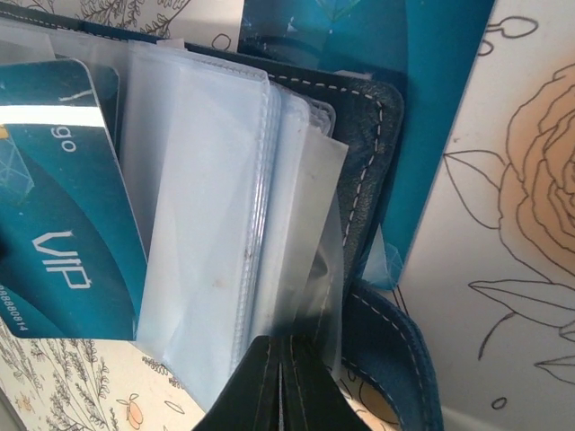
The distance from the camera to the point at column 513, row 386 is 72 millimeters.
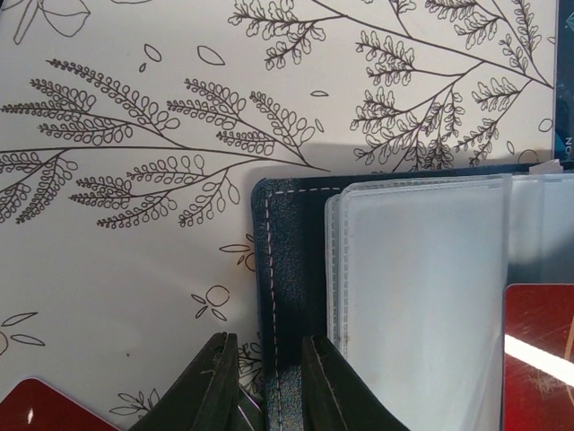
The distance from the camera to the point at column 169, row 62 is 87 millimeters.
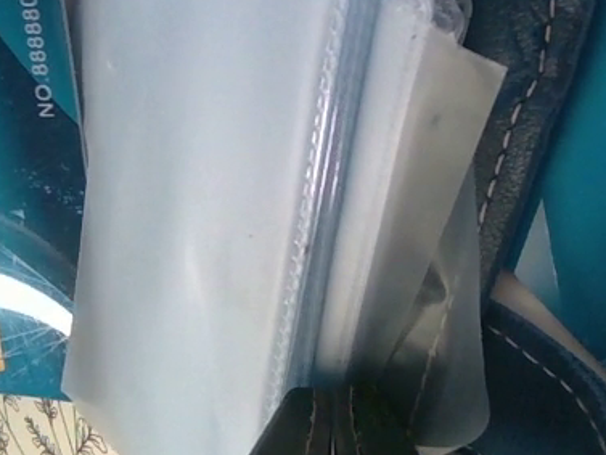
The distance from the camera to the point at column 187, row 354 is 102 millimeters.
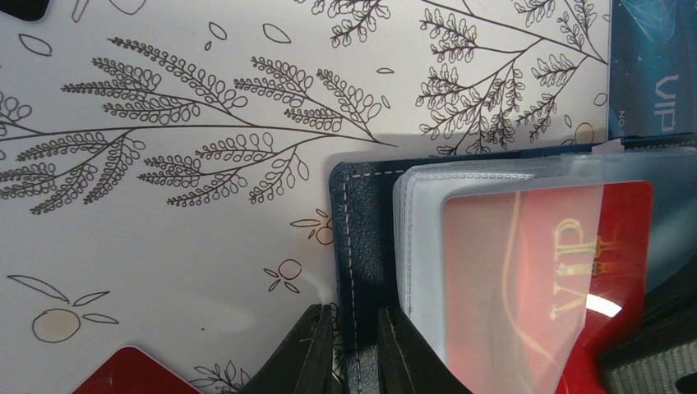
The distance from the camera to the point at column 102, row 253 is 78 millimeters.
